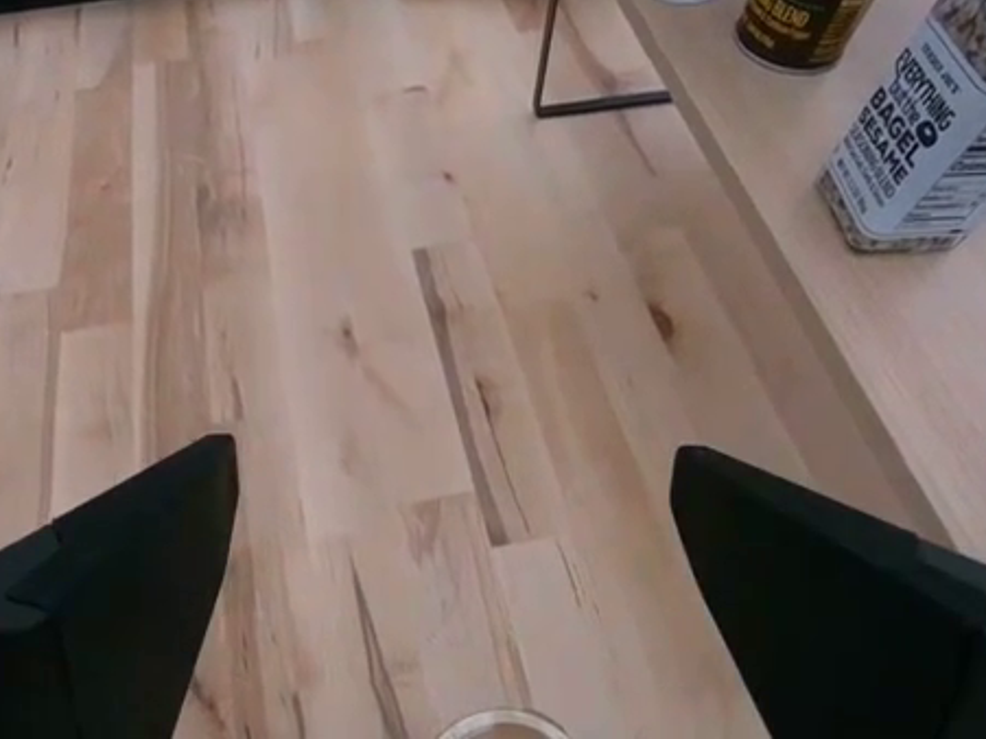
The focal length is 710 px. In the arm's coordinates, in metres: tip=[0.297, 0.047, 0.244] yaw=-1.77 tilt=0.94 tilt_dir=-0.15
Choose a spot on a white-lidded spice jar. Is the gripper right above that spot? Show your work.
White-lidded spice jar: pixel (980, 103)
Spot straight below the gripper: (448, 696)
Error right in the picture ≈ 0.158 m
Error up in the picture ≈ 0.131 m
Picture right, in the arm's axes = (cos(yaw), sin(yaw)) = (cos(-1.77), sin(-1.77)) = (-0.198, -0.980)
Picture up, in the arm's axes = (-sin(yaw), cos(yaw)) = (0.980, -0.198)
Move = error right × picture right + error up × picture up = 0.158 × (-0.198, -0.980) + 0.131 × (0.980, -0.198) = (0.097, -0.181) m
New position = tip + move = (0.297, 0.047) + (0.097, -0.181) = (0.394, -0.134) m
Distance to move = √(0.097² + (-0.181)²) = 0.205 m
Lined up (within 0.02 m)? 0.205 ≥ 0.02, so no
